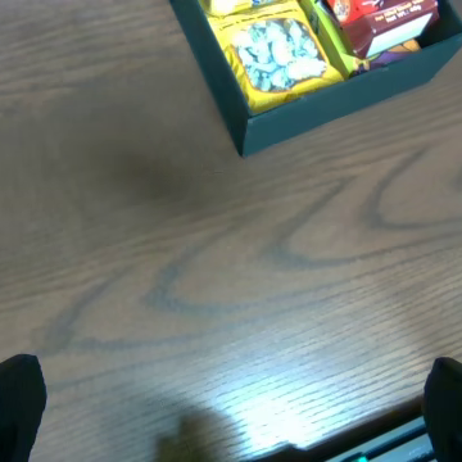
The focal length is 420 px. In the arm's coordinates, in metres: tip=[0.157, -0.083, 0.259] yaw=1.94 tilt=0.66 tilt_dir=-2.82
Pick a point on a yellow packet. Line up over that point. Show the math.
Yellow packet: at (273, 53)
Going straight down, the gripper lands at: (217, 333)
Error right in the picture ≈ 0.046 m
Error up in the picture ≈ 0.245 m
Picture right, in the arm's axes = (cos(yaw), sin(yaw)) = (cos(1.94), sin(1.94)) = (-0.361, 0.933)
Picture up, in the arm's axes = (-sin(yaw), cos(yaw)) = (-0.933, -0.361)
Move = error right × picture right + error up × picture up = 0.046 × (-0.361, 0.933) + 0.245 × (-0.933, -0.361) = (-0.245, -0.046) m
New position = tip + move = (0.157, -0.083) + (-0.245, -0.046) = (-0.088, -0.129) m
Length of the move = √((-0.245)² + (-0.046)²) = 0.249 m
Lined up already (within 0.02 m)? 0.249 ≥ 0.02, so no
